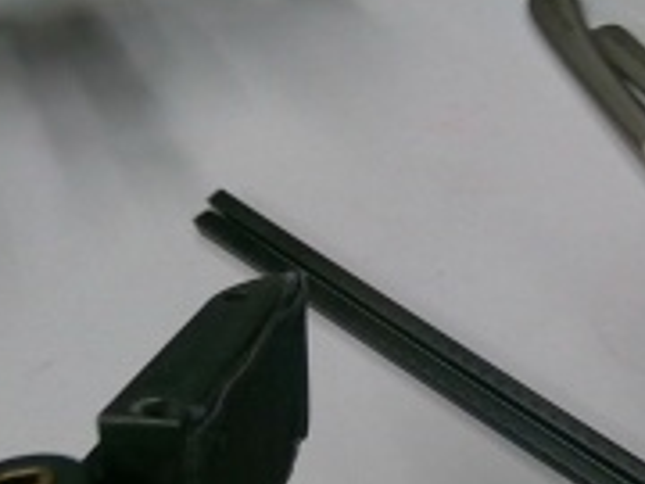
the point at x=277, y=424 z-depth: 0.086 m
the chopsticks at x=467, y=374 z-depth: 0.175 m
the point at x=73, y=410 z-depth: 0.209 m
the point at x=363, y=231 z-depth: 0.223 m
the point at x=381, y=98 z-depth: 0.267 m
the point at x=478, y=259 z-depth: 0.201 m
